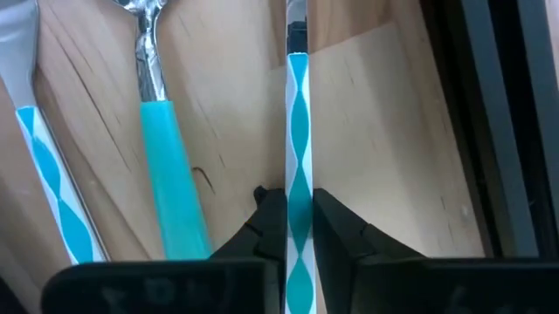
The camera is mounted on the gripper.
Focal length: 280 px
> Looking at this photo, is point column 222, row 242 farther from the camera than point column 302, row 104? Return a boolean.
True
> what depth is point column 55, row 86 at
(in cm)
Point column 55, row 86 sits 10.6 cm from the camera.
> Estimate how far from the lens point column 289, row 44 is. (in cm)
From the lens, point column 289, row 44 is about 9.7 cm away.
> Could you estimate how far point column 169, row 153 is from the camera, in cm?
From the lens, point column 169, row 153 is about 9.9 cm away.
